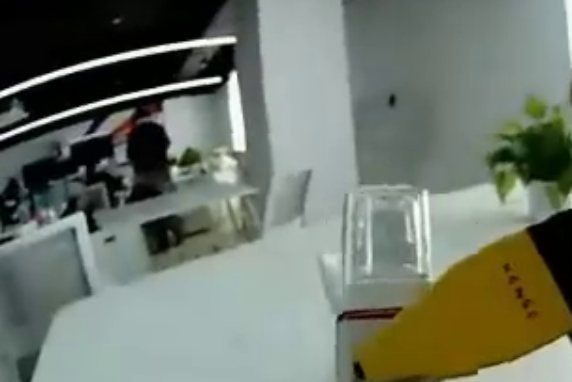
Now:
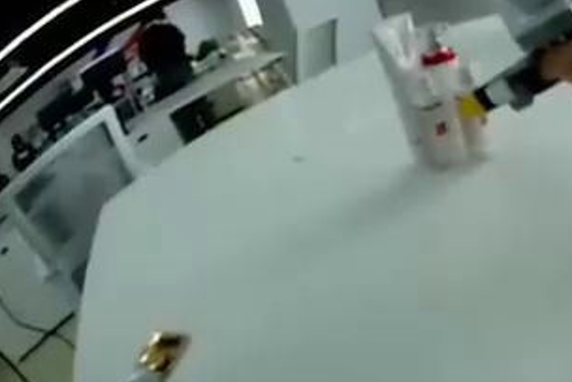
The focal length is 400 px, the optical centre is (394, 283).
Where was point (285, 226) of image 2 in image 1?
out of view
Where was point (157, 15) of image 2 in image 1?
[153, 107]
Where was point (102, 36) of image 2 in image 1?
[100, 110]
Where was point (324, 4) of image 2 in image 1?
[304, 148]
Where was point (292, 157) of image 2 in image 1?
[237, 336]
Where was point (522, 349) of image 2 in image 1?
out of view
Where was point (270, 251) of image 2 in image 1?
out of view
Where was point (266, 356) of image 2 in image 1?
out of view
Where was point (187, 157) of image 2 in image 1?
[143, 292]
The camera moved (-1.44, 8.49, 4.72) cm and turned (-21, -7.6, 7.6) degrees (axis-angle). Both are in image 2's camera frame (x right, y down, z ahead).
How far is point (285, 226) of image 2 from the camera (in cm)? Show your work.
Same point in image 1: out of view, so can't triangulate
Depth by eye ≈ 46.0 cm
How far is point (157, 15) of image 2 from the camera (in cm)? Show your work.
Same point in image 1: (153, 107)
Lens distortion: too large to triangulate
Depth by eye ≈ 388.4 cm
